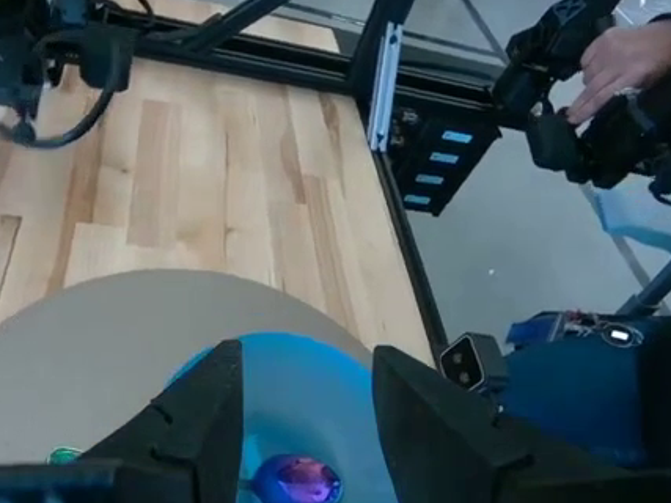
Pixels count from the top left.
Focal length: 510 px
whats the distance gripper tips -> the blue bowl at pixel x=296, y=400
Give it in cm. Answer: about 26.8 centimeters
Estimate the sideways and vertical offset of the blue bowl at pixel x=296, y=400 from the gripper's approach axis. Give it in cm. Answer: 0.9 centimeters to the right, 15.4 centimeters down
